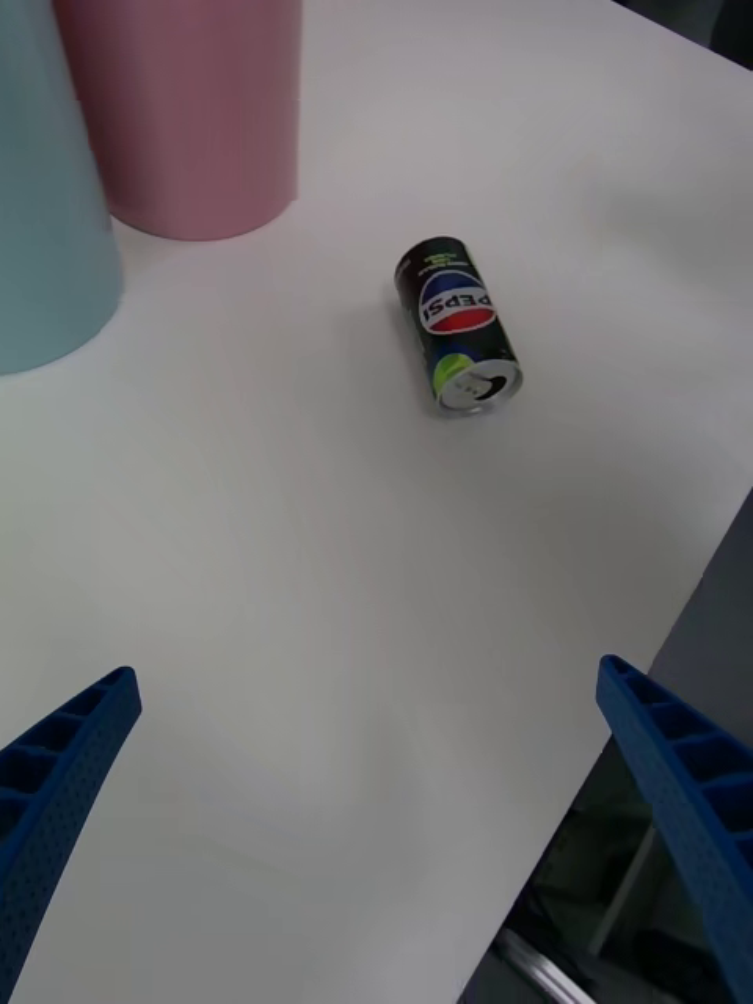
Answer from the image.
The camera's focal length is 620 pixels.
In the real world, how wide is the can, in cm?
4
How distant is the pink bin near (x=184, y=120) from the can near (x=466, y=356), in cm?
21
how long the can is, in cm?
11
